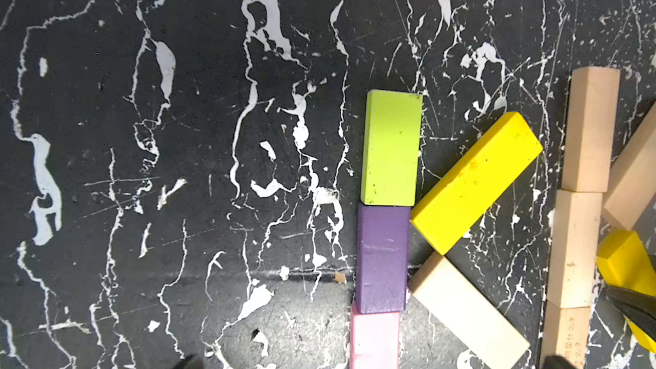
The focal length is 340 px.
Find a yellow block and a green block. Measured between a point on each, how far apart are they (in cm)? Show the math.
Yellow block: at (508, 147), depth: about 20.9 cm
Green block: at (393, 120), depth: about 19.1 cm
Gap across the image: about 7.2 cm
Depth gap = 20.9 - 19.1 = 1.8 cm
Distance = sqrt(gap across the image^2 + depth gap^2) = sqrt(7.2^2 + 1.8^2) = 7.4 cm
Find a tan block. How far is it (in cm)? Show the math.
Pixel: (592, 99)
Edges: (567, 127), (614, 131)
Apparent span = sqrt((614 - 567)^2 + (131 - 127)^2) = 47 px
Actual span: about 3.0 cm
Depth = focal length * actual span / apparent span = 340 * 3.0 / 47 = 21.7 cm
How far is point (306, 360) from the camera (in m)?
0.212
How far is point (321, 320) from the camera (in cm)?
21.1
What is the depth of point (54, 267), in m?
0.177
